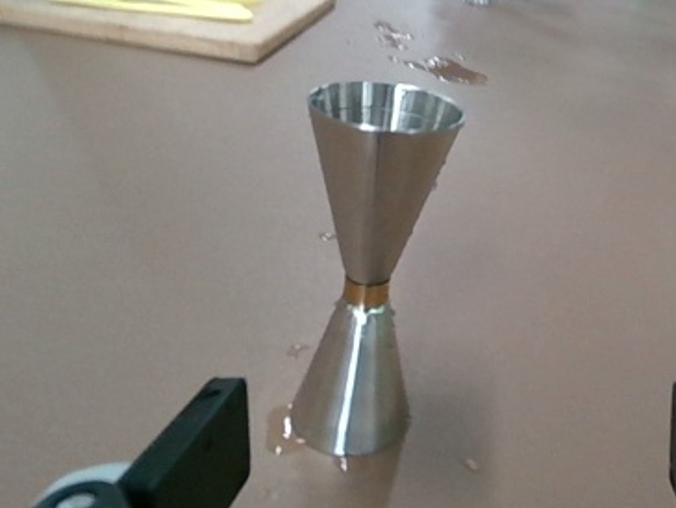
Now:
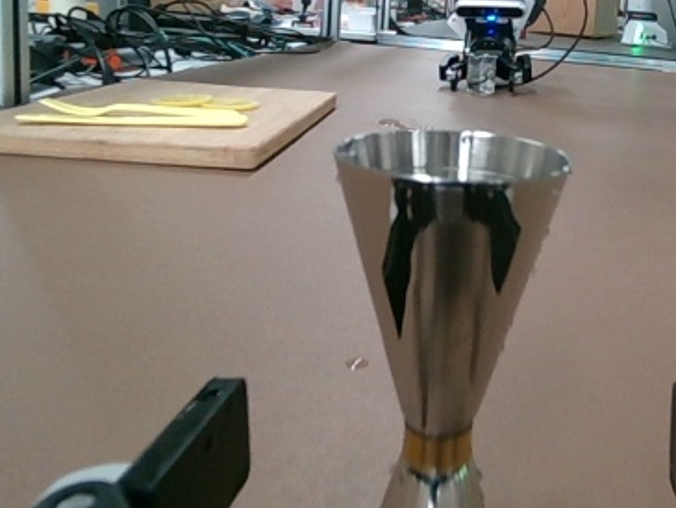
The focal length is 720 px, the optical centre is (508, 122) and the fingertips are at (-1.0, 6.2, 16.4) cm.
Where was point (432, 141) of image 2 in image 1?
[376, 91]
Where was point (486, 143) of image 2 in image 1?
[413, 95]
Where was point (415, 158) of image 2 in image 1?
[364, 102]
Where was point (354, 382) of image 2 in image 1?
[323, 249]
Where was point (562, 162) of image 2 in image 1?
[459, 115]
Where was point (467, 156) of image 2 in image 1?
[403, 98]
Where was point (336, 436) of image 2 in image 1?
[306, 285]
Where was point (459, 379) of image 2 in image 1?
[381, 250]
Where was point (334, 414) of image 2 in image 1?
[305, 270]
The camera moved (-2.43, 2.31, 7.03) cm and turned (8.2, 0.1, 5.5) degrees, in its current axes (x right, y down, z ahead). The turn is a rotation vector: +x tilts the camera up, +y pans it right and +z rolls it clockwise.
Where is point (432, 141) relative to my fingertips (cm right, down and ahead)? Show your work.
Match in image 1: (376, 91)
Lens distortion: small
Corrected for the turn = (376, 91) rotated by (-8.2, -0.1, -5.5) degrees = (377, 207)
Disparity in y = 207 - 141 = 66 px
Pixels from centre = 207 - 122 = 85 px
Depth = (focal length · move down - pixels from centre · move ahead) / disparity = (720 · 2.31 - 85 · 7.03) / 66 = (1663.2 - 597.55) / 66 = 1065.65 / 66 = 16.1 cm
Right of the camera = (x - centre x) · depth / focal length = (432 - 508) · 16.1 / 720 = -1.7 cm
Down from the camera = (y - centre y) · depth / focal length = (141 - 122) · 16.1 / 720 = 0.4 cm
Offset = (right, down, depth) - fingertips = (-1.7, 0.4, 16.1) - (-1.0, 6.2, 16.4) = (-0.7, -5.8, -0.3) cm
Between the fingers? no
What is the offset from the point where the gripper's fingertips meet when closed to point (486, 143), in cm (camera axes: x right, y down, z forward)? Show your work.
Match in image 1: (413, 95)
Lens distortion: small
Corrected for the turn = (413, 95) rotated by (-8.2, -0.1, -5.5) degrees = (414, 208)
Disparity in x = 414 - 486 = -72 px
Pixels from centre = 414 - 508 = -94 px
Depth = (focal length · move right - pixels from centre · move ahead) / disparity = (720 · (-2.43) - (-94) · 7.03) / (-72) = (-1749.6 - (-660.82)) / (-72) = -1088.78 / (-72) = 15.1 cm
Right of the camera = (x - centre x) · depth / focal length = (486 - 508) · 15.1 / 720 = -0.5 cm
Down from the camera = (y - centre y) · depth / focal length = (143 - 122) · 15.1 / 720 = 0.4 cm
Offset = (right, down, depth) - fingertips = (-0.5, 0.4, 15.1) - (-1.0, 6.2, 16.4) = (0.5, -5.8, -1.3) cm
Between the fingers? no
